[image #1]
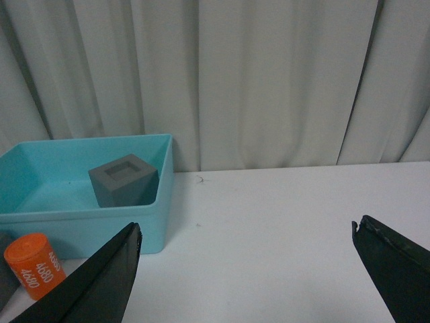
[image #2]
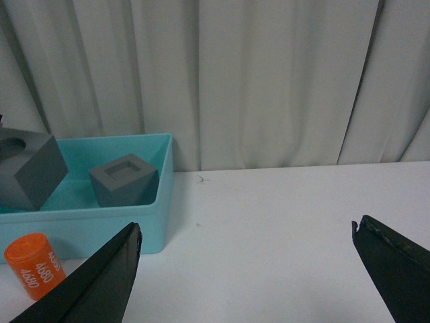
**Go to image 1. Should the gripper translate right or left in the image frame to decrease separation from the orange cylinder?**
left

